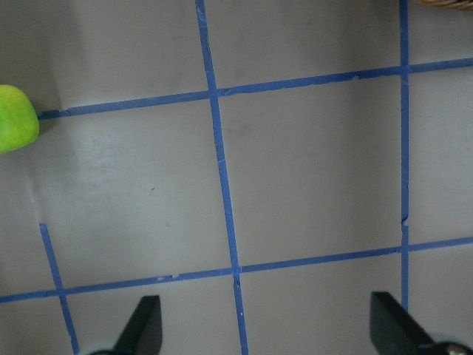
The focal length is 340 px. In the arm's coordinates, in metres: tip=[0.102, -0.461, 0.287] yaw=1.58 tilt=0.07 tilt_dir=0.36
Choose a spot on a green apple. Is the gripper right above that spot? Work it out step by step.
Green apple: at (18, 118)
Going straight down, the gripper lands at: (242, 183)
Gap right in the picture ~ -0.239 m
Gap up in the picture ~ 0.089 m
Picture right, in the arm's axes = (cos(yaw), sin(yaw)) = (cos(1.58), sin(1.58)) = (-0.009, 1.000)
Picture up, in the arm's axes = (-sin(yaw), cos(yaw)) = (-1.000, -0.009)
Move = gap right * picture right + gap up * picture up = -0.239 * (-0.009, 1.000) + 0.089 * (-1.000, -0.009) = (-0.087, -0.240) m
New position = tip + move = (0.102, -0.461) + (-0.087, -0.240) = (0.015, -0.701) m
Distance to move = sqrt((-0.087)**2 + (-0.240)**2) = 0.255 m
Lined up (within 0.02 m)? 0.255 >= 0.02, so no
